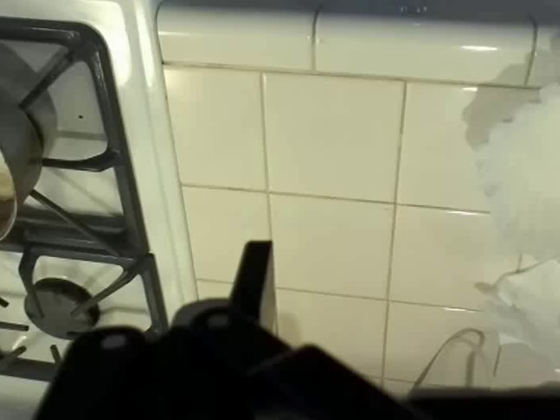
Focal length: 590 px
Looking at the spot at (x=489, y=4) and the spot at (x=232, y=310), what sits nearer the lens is the spot at (x=232, y=310).
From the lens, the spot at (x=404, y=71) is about 41.7 cm away.
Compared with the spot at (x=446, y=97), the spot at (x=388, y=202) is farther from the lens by 6.5 cm.
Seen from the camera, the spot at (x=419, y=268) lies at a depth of 52.1 cm.
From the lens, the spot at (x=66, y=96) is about 48.5 cm away.
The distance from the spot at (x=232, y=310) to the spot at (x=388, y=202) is 37.8 cm.
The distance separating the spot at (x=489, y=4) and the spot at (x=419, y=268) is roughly 23.0 cm.
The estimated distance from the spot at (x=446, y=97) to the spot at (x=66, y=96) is 30.1 cm.
